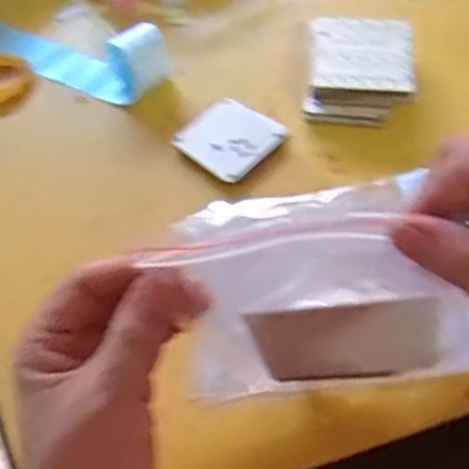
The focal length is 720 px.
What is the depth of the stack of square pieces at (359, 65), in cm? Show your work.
Edge pixels: (308, 71), (415, 71)
Real size ≈ 9.9 cm
Size in pixels = 415 - 308 = 107 px
Distance = focal length × real size / size in pixels = 720 × 9.9 / 107 = 66.6 cm
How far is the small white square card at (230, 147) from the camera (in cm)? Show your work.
Edge pixels: (199, 168), (262, 113)
Real size ≈ 7.5 cm
Size in pixels = √((262 - 199)² + (168 - 113)²) = 84 px
Distance = focal length × real size / size in pixels = 720 × 7.5 / 84 = 64.3 cm
